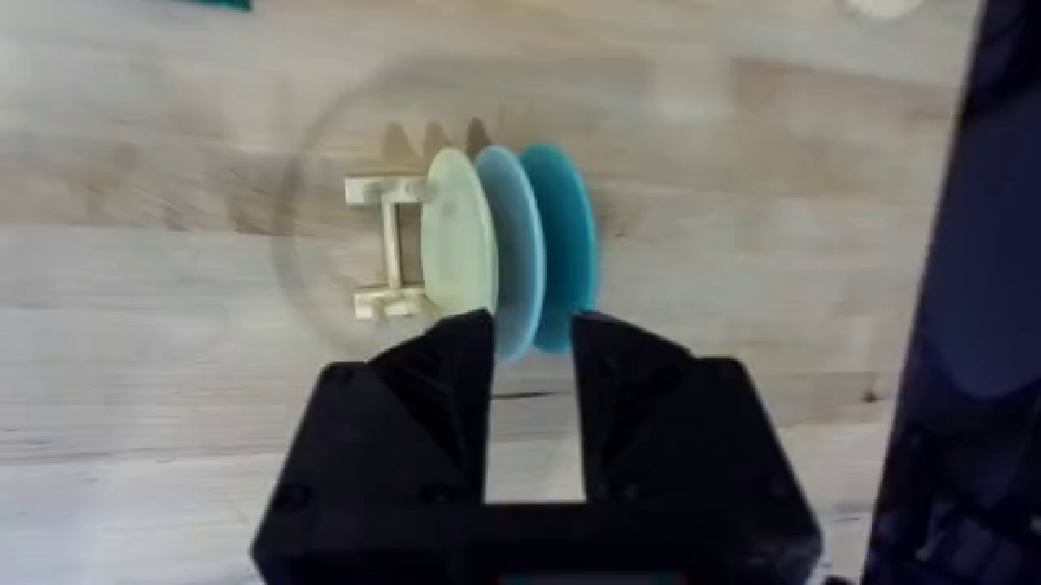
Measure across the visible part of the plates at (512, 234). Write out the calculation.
Real size: about 9.9 cm
Edge pixels: (502, 147), (527, 350)
Apparent size = sqrt((527 - 502)^2 + (350 - 147)^2) = 205 px
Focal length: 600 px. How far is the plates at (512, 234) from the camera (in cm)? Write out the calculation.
Depth = focal length * real size / apparent size = 600 * 9.9 / 205 = 29.0 cm
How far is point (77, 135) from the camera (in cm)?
30.9
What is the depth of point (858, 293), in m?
0.47
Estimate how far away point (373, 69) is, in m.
0.34
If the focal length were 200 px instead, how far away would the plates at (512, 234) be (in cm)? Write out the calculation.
Depth = focal length * real size / apparent size = 200 * 9.9 / 205 = 9.7 cm
